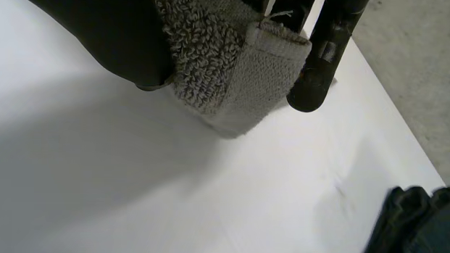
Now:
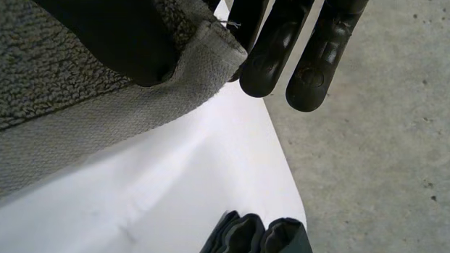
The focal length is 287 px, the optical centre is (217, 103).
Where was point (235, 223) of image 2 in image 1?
[401, 194]
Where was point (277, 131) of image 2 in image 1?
[413, 129]
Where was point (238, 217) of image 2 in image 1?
[401, 190]
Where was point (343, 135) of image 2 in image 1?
out of view
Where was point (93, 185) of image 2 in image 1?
[318, 162]
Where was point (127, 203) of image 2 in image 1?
[334, 173]
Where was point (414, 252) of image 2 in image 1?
out of view
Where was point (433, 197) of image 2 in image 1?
out of view
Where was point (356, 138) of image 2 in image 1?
out of view
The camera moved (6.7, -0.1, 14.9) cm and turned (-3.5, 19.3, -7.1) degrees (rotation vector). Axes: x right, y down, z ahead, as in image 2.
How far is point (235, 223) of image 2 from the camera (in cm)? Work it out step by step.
Same point in image 1: (401, 194)
Lens distortion: small
Without the rotation = (401, 194) rotated by (3.5, -19.3, 7.1) degrees = (274, 178)
Shift in y = 178 - 223 = -45 px
Pixels from centre = 178 - 103 = 75 px
Depth = (focal length * move down - pixels from centre * move ahead) / shift = (287 * (-0.1) - 75 * 14.9) / (-45) = (-28.7 - 1117.5) / (-45) = -1146.2 / (-45) = 25.5 cm
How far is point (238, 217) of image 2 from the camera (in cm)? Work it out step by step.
Same point in image 1: (401, 190)
Lens distortion: small
Without the rotation = (401, 190) rotated by (3.5, -19.3, 7.1) degrees = (275, 175)
Shift in y = 175 - 217 = -42 px
Pixels from centre = 175 - 103 = 72 px
Depth = (focal length * move down - pixels from centre * move ahead) / shift = (287 * (-0.1) - 72 * 14.9) / (-42) = (-28.7 - 1072.8) / (-42) = -1101.5 / (-42) = 26.2 cm
